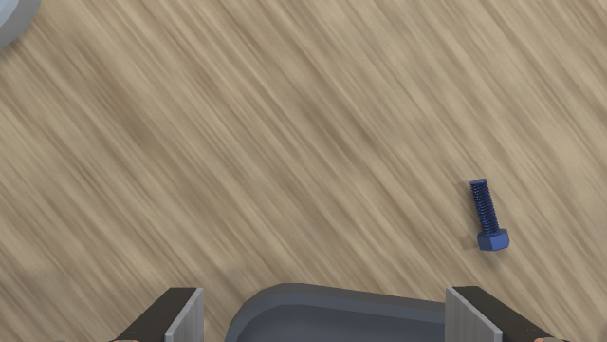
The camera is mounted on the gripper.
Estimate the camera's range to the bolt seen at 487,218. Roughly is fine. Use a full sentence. The estimated depth of the bolt seen at 487,218 from the camera is 253 mm.
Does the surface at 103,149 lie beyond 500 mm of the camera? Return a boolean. false
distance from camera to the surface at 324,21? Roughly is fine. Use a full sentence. The surface at 324,21 appears at a camera distance of 257 mm.
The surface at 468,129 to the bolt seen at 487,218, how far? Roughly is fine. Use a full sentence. The actual distance between the surface at 468,129 and the bolt seen at 487,218 is close to 53 mm.
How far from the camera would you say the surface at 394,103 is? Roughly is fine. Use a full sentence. The distance between the lens and the surface at 394,103 is 260 mm.
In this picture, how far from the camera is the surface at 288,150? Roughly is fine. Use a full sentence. The surface at 288,150 has a depth from the camera of 261 mm.
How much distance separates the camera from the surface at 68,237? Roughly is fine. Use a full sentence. The depth at the surface at 68,237 is 262 mm.
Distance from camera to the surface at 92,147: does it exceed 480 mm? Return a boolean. false
